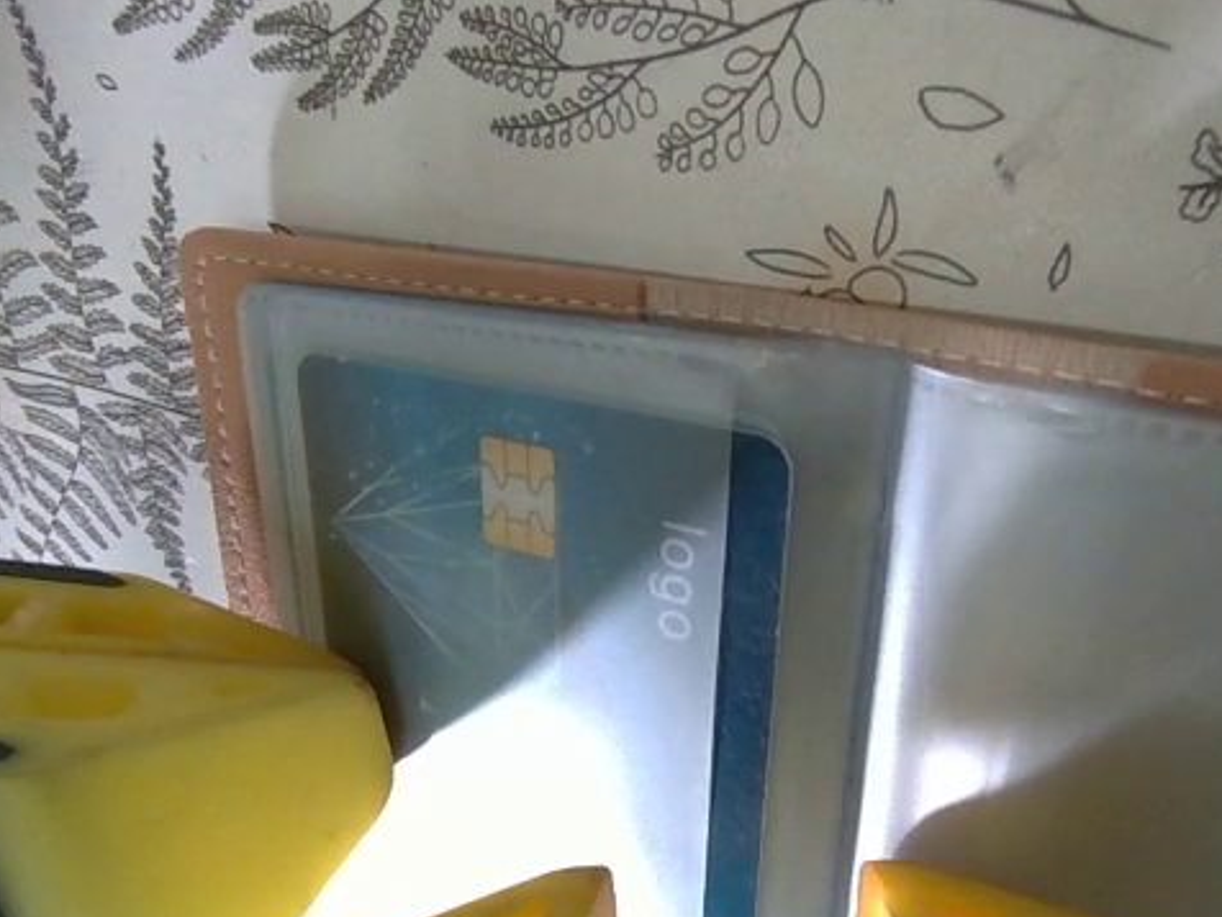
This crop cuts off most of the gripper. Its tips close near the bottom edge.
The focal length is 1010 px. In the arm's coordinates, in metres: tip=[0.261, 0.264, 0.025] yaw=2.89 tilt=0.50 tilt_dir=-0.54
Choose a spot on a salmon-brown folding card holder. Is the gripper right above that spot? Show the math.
Salmon-brown folding card holder: at (738, 594)
Spot straight below the gripper: (783, 854)
Error right in the image: about -0.004 m
Error up in the image: about 0.028 m
Image right, in the arm's axes = (cos(yaw), sin(yaw)) = (cos(2.89), sin(2.89)) = (-0.969, 0.249)
Image up, in the arm's axes = (-sin(yaw), cos(yaw)) = (-0.249, -0.969)
Move = error right * image right + error up * image up = -0.004 * (-0.969, 0.249) + 0.028 * (-0.249, -0.969) = (-0.003, -0.028) m
Goal = tip + move = (0.261, 0.264) + (-0.003, -0.028) = (0.258, 0.236) m
Distance to move = sqrt((-0.003)^2 + (-0.028)^2) = 0.028 m
Lined up (within 0.02 m)? 0.028 >= 0.02, so no
